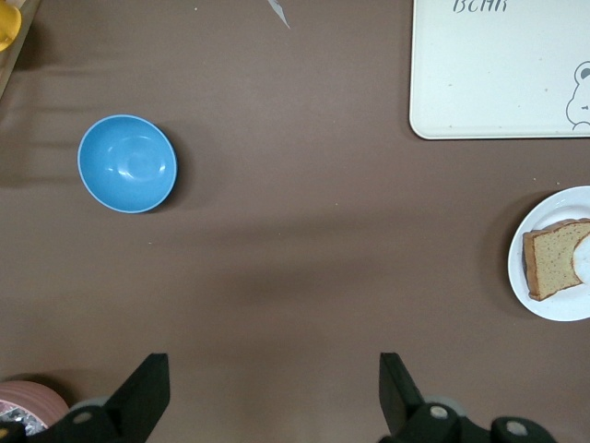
Question: Which is further off, the surface at (223, 430) or the surface at (557, 16)? Tell me briefly.
Answer: the surface at (223, 430)

Question: Say the depth of the surface at (375, 185). Tell me briefly.
Answer: It's roughly 0.562 meters from the lens.

Question: In this picture, how far from the camera is the surface at (505, 149)? Tell me briefly.
Answer: Close to 0.558 meters.

